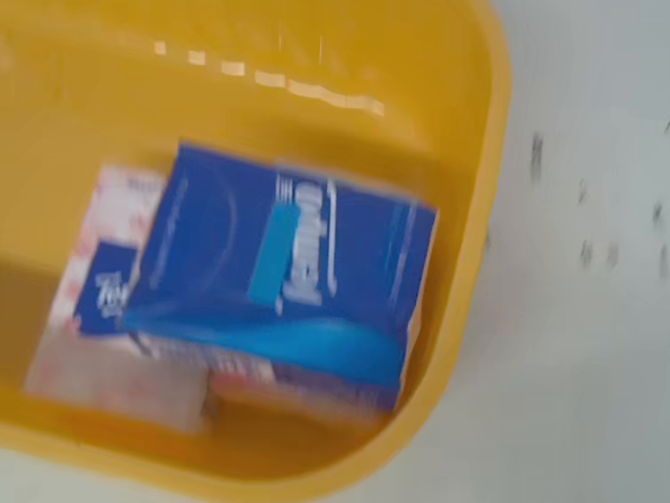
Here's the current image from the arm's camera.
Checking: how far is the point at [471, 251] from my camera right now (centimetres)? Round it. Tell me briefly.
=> 16 centimetres.
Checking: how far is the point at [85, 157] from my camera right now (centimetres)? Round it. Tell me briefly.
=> 24 centimetres.
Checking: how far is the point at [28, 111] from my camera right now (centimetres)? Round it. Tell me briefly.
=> 24 centimetres.
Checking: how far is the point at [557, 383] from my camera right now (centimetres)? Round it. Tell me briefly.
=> 21 centimetres.
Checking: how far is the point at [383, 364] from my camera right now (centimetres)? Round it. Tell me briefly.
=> 15 centimetres.
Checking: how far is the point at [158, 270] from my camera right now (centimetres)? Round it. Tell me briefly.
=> 16 centimetres.
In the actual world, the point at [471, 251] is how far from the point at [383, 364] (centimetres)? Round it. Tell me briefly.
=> Somewhere around 4 centimetres.
